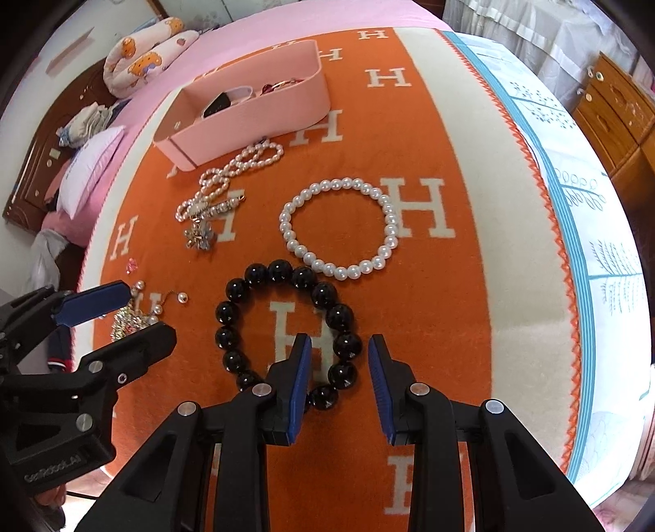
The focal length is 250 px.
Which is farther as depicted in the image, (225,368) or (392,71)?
(392,71)

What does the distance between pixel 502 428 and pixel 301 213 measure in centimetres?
15.8

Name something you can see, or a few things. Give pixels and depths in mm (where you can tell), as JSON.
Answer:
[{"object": "black bead bracelet", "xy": [278, 270]}, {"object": "orange H-patterned blanket", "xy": [450, 287], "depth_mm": 131}]

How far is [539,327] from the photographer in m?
0.11

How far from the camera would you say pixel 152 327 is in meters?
0.09

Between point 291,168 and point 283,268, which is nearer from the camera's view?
point 283,268

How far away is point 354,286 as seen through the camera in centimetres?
14.1

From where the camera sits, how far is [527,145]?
0.486ft

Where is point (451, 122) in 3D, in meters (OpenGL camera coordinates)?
(0.095, 0.134, -0.164)

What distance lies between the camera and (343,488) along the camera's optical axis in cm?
10.9

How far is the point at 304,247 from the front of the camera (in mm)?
149

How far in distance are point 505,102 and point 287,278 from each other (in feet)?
0.90

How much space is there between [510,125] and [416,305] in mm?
196

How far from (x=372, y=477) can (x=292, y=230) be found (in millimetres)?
160

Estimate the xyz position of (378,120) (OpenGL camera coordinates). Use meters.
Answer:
(0.033, 0.134, -0.175)

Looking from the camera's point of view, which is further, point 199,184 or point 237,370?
point 199,184

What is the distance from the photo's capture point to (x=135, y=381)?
150mm

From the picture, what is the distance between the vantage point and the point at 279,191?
0.17 metres
